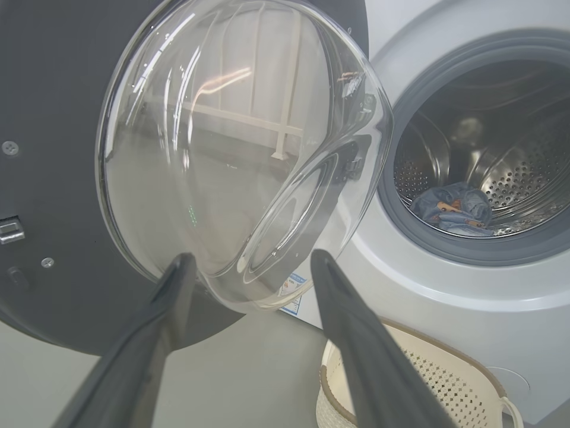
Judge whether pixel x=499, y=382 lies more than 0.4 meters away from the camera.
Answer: Yes.
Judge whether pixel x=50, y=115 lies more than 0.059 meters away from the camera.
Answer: Yes.
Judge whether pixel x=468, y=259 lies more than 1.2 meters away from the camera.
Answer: No.
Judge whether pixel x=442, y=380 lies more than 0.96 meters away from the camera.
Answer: No.
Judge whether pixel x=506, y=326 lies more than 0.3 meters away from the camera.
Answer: Yes.
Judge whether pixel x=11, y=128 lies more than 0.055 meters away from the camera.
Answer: Yes.
